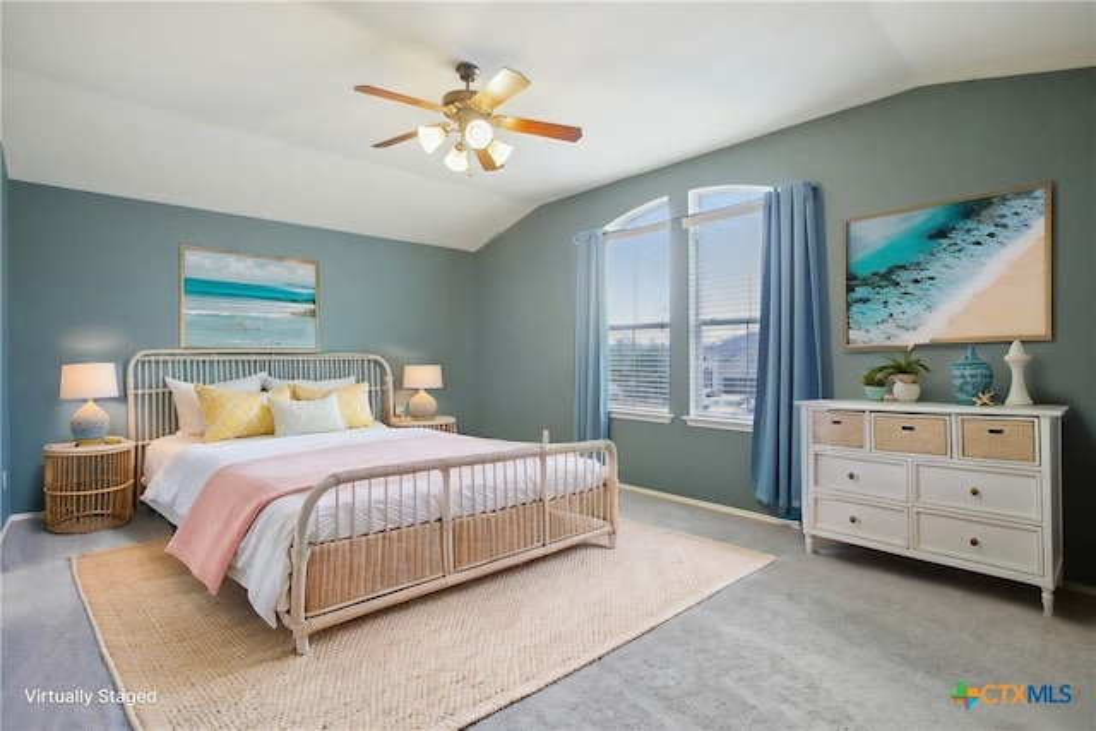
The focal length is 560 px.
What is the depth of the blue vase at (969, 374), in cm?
298.2
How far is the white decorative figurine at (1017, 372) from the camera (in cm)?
284.2
